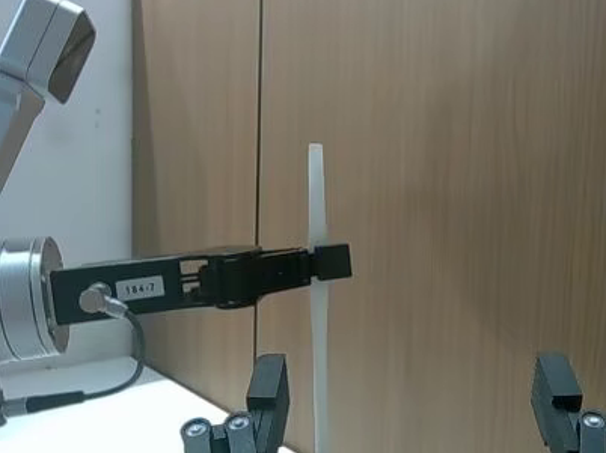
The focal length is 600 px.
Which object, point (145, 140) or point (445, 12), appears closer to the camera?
point (445, 12)

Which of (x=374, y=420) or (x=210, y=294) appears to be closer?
(x=210, y=294)

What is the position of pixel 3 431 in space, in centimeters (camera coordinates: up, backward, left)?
(-23.7, -71.4, 34.2)

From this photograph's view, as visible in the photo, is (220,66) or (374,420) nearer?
(374,420)

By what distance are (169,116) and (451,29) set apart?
0.512 meters

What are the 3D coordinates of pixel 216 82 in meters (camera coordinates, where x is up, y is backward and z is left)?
(0.182, -0.774, 0.107)

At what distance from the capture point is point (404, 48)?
0.513m

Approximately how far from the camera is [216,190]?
0.778 metres

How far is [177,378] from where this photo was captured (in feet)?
2.917

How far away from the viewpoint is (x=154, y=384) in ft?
2.896

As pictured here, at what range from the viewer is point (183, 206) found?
2.807 ft

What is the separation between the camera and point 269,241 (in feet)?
2.253

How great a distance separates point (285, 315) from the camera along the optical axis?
0.666 metres

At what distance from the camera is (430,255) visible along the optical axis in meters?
0.492

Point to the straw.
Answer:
(320, 339)

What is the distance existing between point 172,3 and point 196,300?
2.074 ft

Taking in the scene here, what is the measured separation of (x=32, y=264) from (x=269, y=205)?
1.191ft

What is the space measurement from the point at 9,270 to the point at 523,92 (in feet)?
1.145
